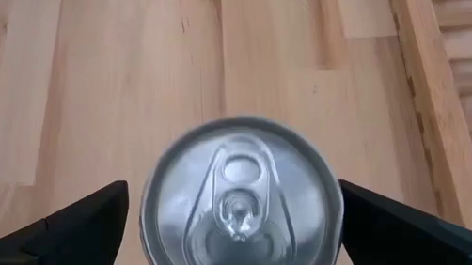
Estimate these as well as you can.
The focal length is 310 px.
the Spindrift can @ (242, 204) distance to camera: 0.088 meters
